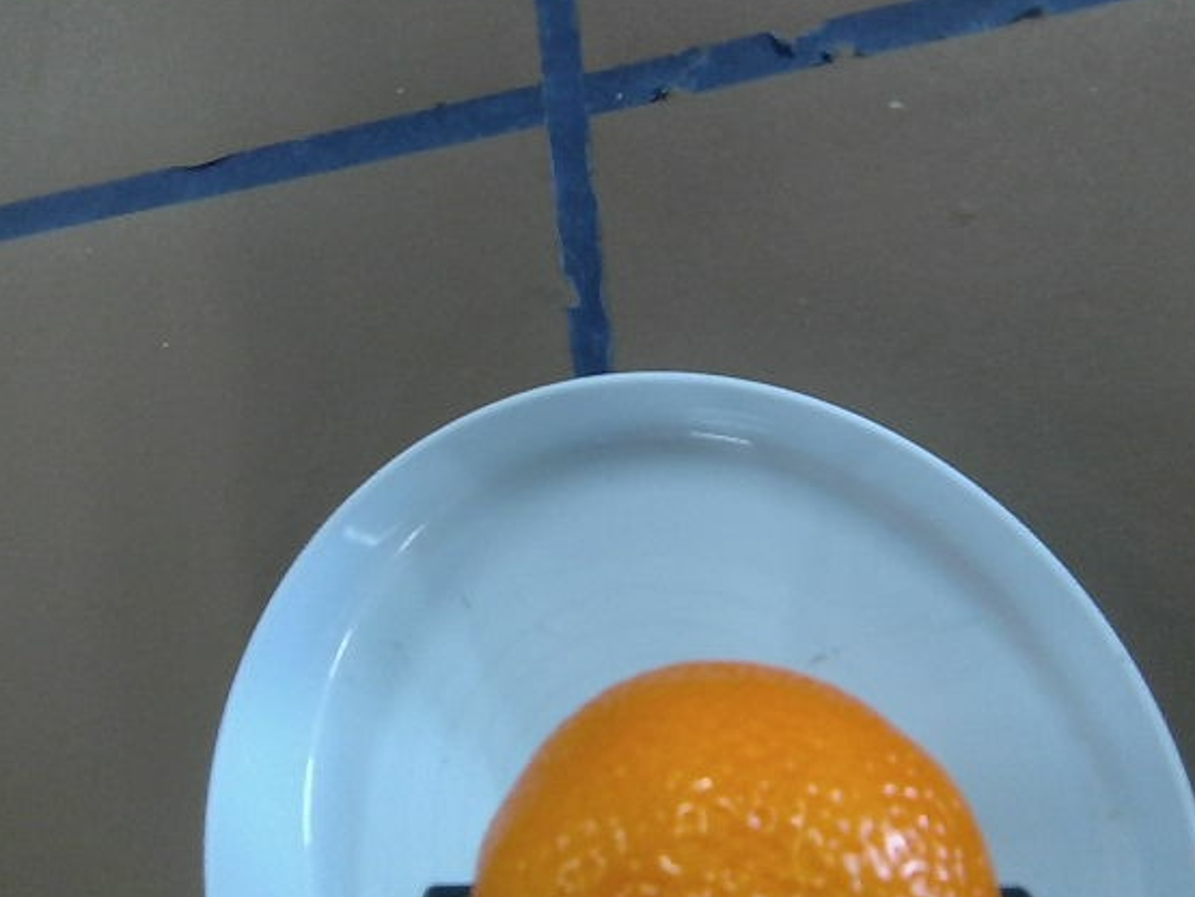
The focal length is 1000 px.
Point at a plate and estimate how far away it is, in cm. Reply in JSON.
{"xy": [589, 533], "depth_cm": 20.7}
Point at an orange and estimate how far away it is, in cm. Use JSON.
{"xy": [715, 781], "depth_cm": 15.6}
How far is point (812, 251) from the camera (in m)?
0.205
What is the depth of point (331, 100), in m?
0.241
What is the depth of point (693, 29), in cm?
21.7
